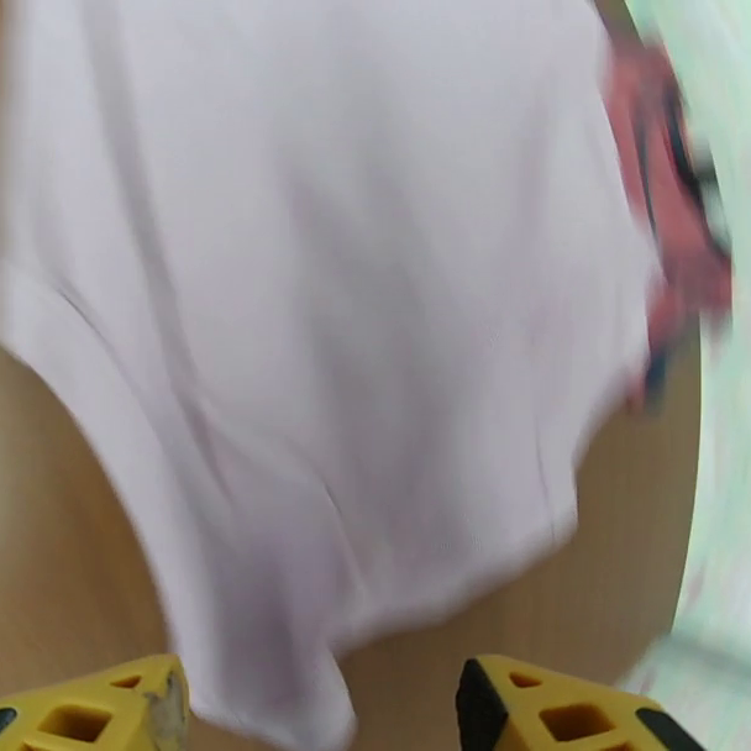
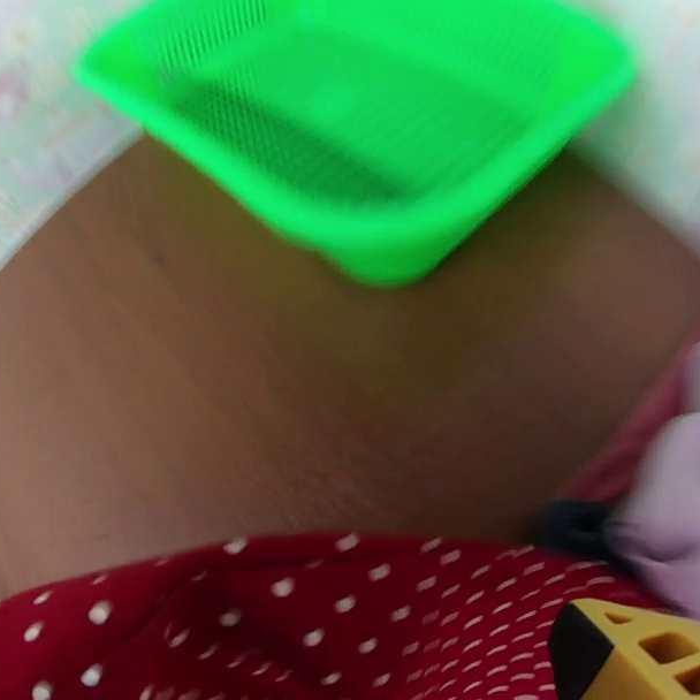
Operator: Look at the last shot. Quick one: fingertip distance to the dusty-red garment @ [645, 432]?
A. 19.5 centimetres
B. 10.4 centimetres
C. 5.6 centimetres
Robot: A
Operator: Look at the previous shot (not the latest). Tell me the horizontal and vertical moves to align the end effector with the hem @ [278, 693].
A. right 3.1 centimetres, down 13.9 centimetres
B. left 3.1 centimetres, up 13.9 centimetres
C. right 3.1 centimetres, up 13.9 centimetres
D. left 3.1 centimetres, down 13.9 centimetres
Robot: D
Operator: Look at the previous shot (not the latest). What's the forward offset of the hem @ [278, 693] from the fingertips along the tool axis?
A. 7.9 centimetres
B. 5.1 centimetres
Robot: A
